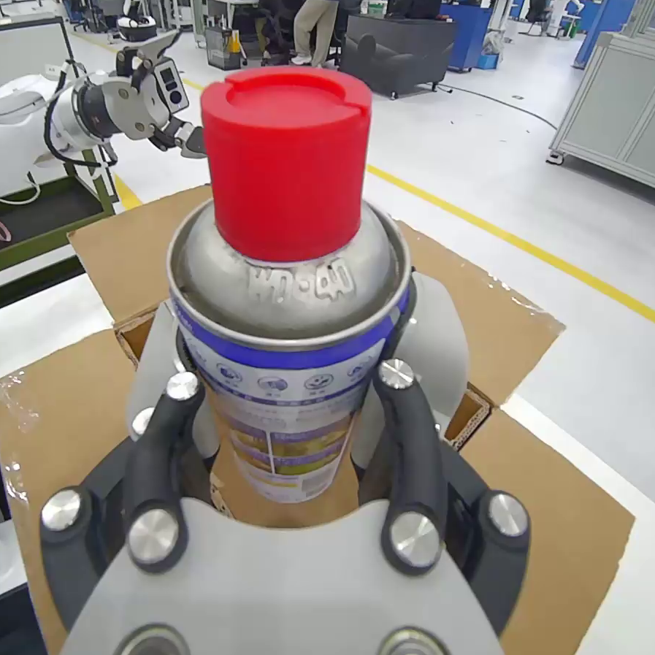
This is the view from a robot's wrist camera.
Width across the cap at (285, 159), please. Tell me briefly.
The real width of the cap at (285, 159) is roughly 0.030 m.
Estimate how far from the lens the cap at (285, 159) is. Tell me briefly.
Seen from the camera, the cap at (285, 159) lies at a depth of 0.059 m.
